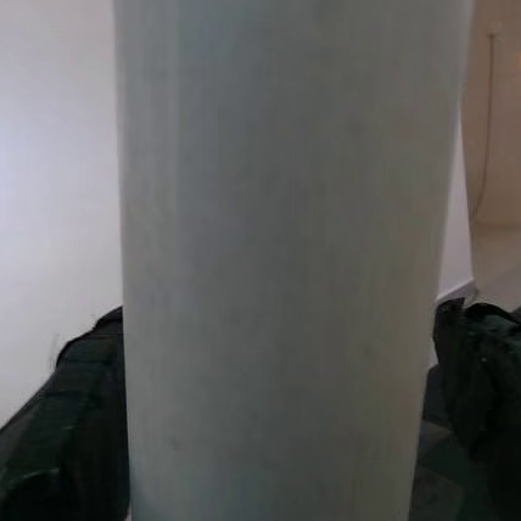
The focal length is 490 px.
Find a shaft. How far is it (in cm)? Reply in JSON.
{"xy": [276, 276], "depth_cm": 5.4}
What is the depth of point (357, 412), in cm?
5.9
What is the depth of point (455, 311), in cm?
9.0
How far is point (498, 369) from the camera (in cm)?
7.4
